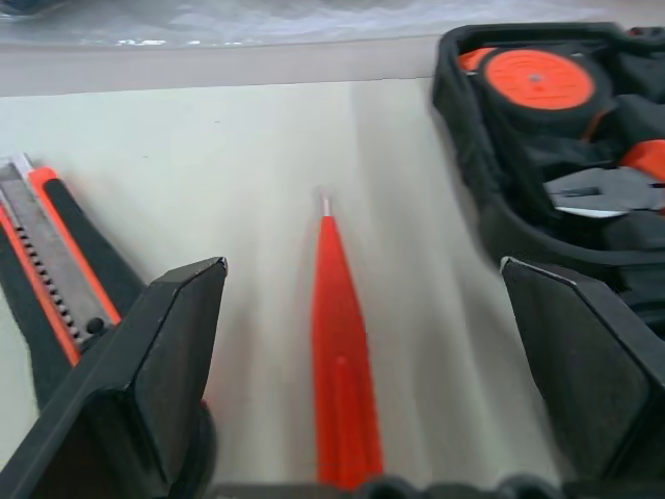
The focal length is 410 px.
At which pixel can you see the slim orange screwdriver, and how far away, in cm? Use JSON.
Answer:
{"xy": [338, 342], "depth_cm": 11.7}

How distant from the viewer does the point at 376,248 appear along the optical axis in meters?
0.14

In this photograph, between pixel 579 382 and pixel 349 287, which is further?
pixel 349 287

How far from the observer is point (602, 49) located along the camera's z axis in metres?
0.17

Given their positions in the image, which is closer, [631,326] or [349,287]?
[631,326]

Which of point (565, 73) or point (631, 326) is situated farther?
point (565, 73)

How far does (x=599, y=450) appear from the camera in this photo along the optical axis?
0.07 m

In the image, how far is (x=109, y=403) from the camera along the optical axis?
56 mm

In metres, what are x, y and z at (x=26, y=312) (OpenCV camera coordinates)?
(-0.089, 0.017, 0.119)

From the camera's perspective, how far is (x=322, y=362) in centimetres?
11.4

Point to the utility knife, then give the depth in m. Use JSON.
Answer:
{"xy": [47, 255], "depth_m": 0.129}

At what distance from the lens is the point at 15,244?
0.431 feet

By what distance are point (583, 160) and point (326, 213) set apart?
91 millimetres

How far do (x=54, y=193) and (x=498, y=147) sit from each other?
15.7 centimetres

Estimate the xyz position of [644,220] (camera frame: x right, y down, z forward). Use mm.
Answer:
(91, -9, 119)

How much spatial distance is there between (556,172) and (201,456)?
141 millimetres

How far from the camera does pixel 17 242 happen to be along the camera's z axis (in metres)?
0.13

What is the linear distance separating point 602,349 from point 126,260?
5.47 inches

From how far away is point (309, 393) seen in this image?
0.12 meters
